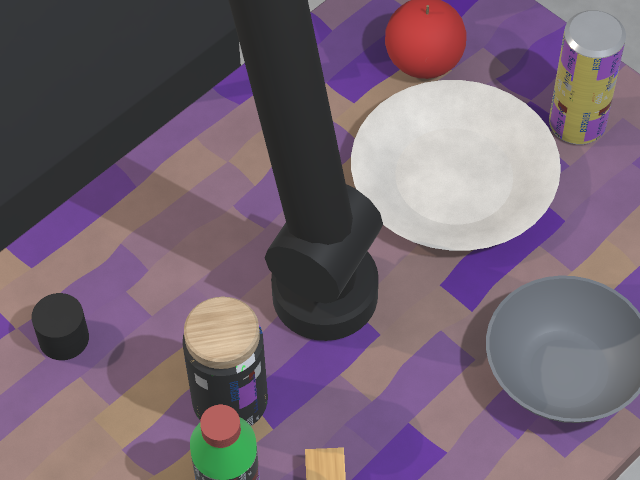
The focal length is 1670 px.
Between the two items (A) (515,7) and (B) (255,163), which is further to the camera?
(A) (515,7)

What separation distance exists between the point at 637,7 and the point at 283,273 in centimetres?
143.9

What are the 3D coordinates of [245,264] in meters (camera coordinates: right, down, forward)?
(-0.066, 0.022, 1.469)

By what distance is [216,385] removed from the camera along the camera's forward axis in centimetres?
130.5

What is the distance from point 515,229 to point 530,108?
0.434ft

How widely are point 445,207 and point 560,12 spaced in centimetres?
122.5

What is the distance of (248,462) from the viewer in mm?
1279

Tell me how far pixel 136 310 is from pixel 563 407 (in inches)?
14.76

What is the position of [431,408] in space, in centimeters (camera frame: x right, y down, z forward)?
(9.3, 14.1, 139.1)

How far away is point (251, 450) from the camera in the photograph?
4.196ft

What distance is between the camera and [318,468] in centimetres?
133.9

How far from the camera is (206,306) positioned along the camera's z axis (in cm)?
130.2

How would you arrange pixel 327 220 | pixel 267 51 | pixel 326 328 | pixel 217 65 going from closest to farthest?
pixel 267 51 < pixel 327 220 < pixel 326 328 < pixel 217 65

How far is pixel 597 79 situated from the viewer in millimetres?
1451

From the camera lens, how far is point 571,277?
4.621 feet

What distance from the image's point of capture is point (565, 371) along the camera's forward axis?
1.404 meters

